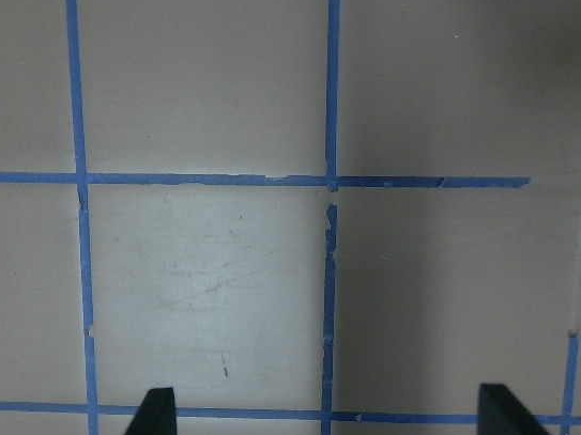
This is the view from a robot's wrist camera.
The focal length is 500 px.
depth of the spot at pixel [460, 322]: 48.9 cm.
depth of the spot at pixel [231, 265]: 48.4 cm.
the spot at pixel [106, 390] depth estimate: 50.6 cm.
depth at the spot at pixel [471, 263]: 48.0 cm.
